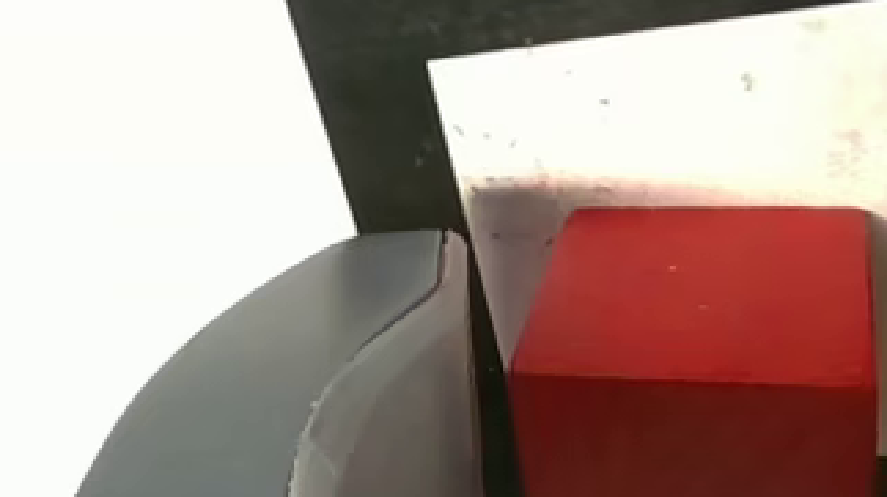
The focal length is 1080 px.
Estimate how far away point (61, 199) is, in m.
0.177
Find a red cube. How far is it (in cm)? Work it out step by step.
Position in the image: (698, 410)
Opposite edges: (514, 421), (877, 421)
Size in pixels = 877 − 514 = 363 px
Real size ≈ 3.8 cm
Distance = focal length × real size ÷ size in pixels = 1080 × 3.8 ÷ 363 = 11.3 cm
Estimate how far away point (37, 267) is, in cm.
18.7
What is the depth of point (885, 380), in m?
0.154
